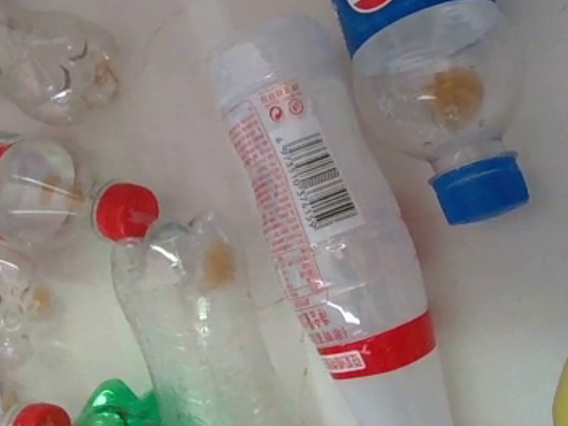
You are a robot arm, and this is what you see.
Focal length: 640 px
If the image were rotated a full 360 degrees, which side would the blue-capped bottle @ (x=421, y=47) be on, left or right?
Answer:
Right
If the gripper's shell got scuffed by the blue-capped bottle @ (x=421, y=47), which side, right or left in the camera's view, would the scuff most likely be on?
Answer:
Right
